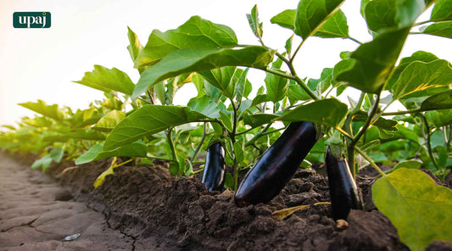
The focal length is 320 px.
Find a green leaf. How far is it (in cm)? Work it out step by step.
Pixel: (202, 63)
Endpoints: (141, 76), (273, 51)
Size in pixels = √((273 − 141)² + (76 − 51)²) = 134 px
Physical size ≈ 16.4 cm
Depth = focal length × physical size ÷ size in pixels = 320 × 16.4 ÷ 134 = 39.2 cm
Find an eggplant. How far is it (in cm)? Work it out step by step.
Pixel: (276, 164)
Endpoints: (241, 205), (313, 123)
Size in pixels = √((313 − 241)² + (205 − 123)²) = 109 px
Physical size ≈ 16.6 cm
Depth = focal length × physical size ÷ size in pixels = 320 × 16.6 ÷ 109 = 48.7 cm
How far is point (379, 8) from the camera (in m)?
0.392
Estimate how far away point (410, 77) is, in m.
0.422
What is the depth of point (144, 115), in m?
0.498
